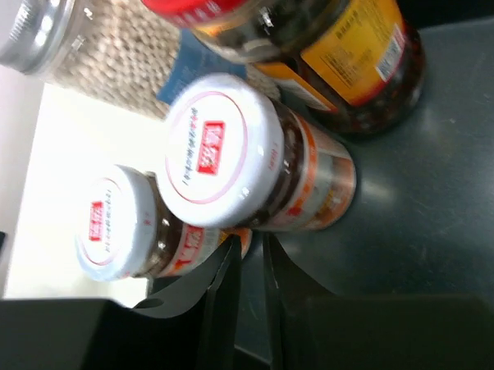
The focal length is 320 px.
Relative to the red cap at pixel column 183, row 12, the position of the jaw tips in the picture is lower.
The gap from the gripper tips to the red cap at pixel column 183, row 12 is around 96 mm.
